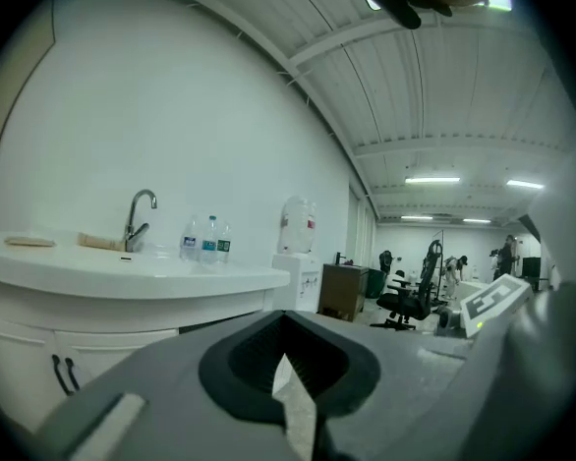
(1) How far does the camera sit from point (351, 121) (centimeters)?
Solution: ~190.4 cm
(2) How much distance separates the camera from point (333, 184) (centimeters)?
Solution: ~211.2 cm
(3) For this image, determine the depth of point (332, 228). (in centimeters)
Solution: ~207.5 cm
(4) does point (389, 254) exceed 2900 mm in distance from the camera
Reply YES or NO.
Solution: YES
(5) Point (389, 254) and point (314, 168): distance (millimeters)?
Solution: ~4736 mm
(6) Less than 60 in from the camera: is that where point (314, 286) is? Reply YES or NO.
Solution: YES
